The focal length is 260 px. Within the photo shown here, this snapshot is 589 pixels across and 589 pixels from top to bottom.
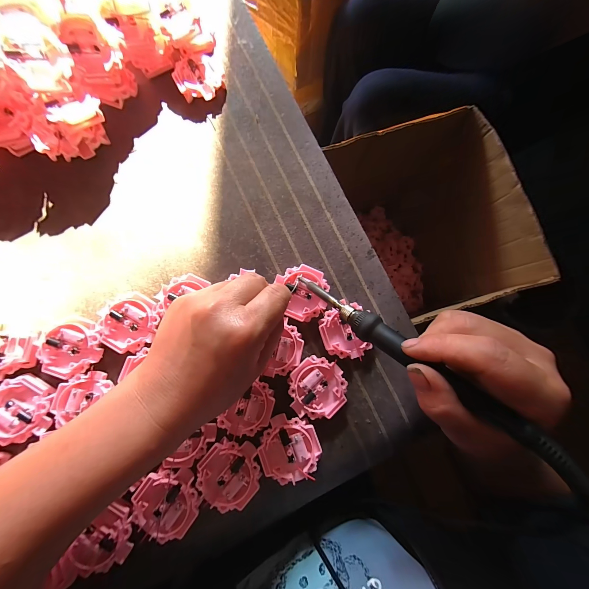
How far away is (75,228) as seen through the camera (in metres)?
0.258

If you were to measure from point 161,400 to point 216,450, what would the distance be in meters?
0.094

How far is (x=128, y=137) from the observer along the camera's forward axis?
276 mm

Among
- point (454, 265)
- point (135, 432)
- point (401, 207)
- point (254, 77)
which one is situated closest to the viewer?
point (135, 432)

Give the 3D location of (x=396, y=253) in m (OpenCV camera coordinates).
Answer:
(0.333, -0.133, 0.830)

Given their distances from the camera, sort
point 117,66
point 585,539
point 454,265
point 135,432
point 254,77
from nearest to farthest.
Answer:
point 135,432, point 585,539, point 117,66, point 254,77, point 454,265

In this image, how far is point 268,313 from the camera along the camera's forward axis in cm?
16.7

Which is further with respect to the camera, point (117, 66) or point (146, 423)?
point (117, 66)

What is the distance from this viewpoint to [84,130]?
25.2cm

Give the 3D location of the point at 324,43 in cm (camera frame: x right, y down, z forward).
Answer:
(7.7, -64.9, 66.1)

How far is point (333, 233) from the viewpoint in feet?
0.893

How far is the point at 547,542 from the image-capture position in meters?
0.214

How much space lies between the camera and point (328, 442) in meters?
0.238

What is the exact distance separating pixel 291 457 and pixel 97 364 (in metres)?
0.192

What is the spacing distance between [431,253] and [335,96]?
51.3cm

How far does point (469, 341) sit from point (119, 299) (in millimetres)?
277

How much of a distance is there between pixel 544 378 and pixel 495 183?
1.844ft

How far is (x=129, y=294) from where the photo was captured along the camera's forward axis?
0.239 m

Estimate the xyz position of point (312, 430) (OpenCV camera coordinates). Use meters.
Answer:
(0.016, 0.121, 0.228)

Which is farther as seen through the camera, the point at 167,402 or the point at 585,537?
the point at 585,537

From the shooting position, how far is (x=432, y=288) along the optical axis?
80.5 centimetres

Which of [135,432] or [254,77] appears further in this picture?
[254,77]

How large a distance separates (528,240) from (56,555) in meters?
0.739
